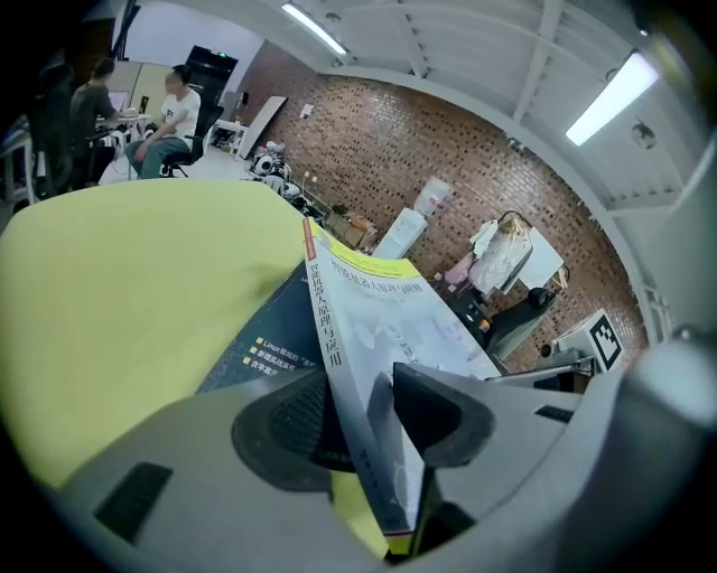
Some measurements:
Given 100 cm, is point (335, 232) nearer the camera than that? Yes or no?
No.
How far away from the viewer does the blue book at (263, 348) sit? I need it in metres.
Roughly 0.099 m.
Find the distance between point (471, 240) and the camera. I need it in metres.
Roughly 1.568 m.
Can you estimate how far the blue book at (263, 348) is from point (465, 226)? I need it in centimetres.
Roughly 234.7 cm.
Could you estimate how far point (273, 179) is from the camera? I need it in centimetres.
Roughly 169.3 cm.
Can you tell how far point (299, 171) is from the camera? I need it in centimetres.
Roughly 279.3 cm.
